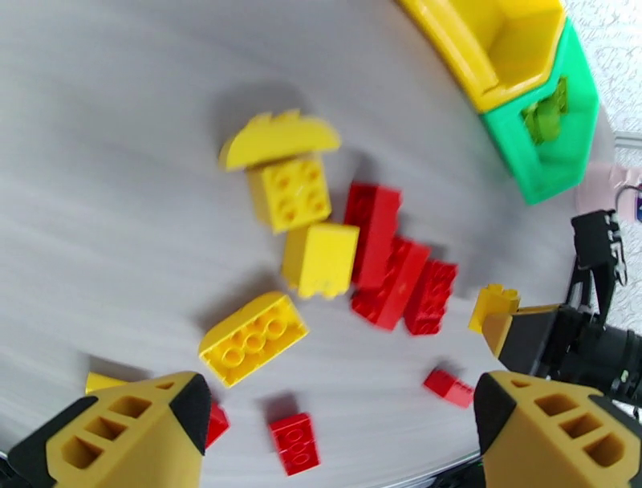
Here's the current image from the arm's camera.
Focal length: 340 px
[request] Suppose the gripper grabbed at its current spot and missed the yellow brick at (259, 331); from the camera's view, was the miss to the right or left of the yellow brick at (259, 331)?
[reply] Right.
[request] In a NumPy image array indexed as img[row, col] with row 0 at the top, is the row index of the yellow cube at (290, 195) smaller than that of the yellow brick at (259, 331)?
[reply] Yes.
